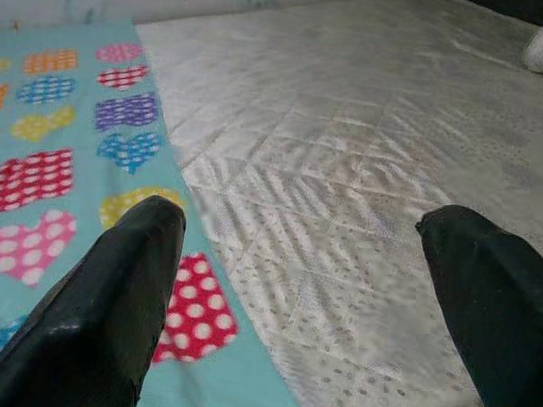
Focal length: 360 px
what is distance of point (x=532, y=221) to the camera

It's roughly 569 millimeters from the lens.

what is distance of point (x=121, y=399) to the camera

It's roughly 67 millimeters from the lens.

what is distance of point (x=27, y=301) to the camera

It's roughly 469 millimeters from the lens.

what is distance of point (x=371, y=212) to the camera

It's roughly 590 millimeters from the lens.

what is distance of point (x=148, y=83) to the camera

It's roughly 913 millimeters from the lens.

